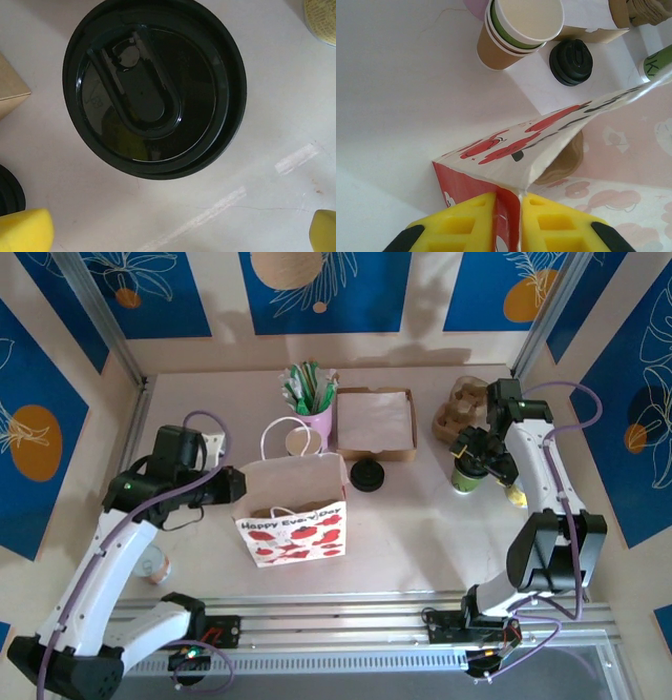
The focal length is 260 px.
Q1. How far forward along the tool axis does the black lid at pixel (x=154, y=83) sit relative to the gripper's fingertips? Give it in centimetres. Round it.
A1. roughly 4 centimeters

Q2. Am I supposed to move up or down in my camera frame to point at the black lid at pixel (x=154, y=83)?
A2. up

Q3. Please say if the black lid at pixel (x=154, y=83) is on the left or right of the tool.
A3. left

